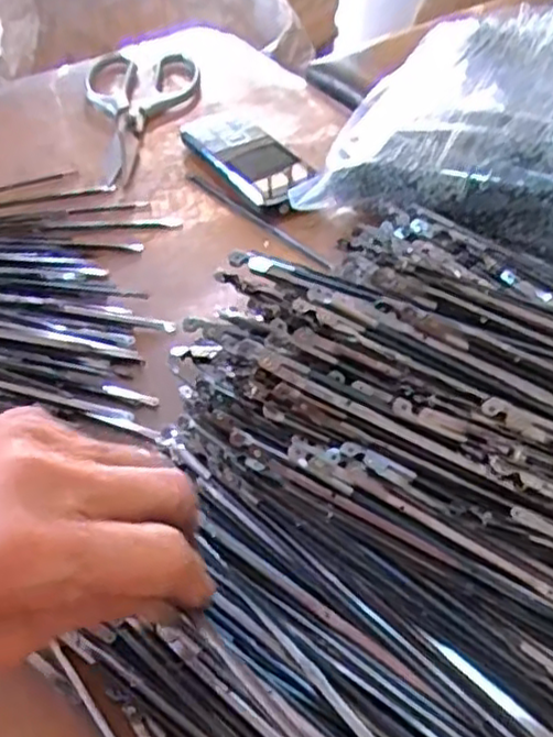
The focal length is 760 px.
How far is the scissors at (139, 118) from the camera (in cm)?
60.1
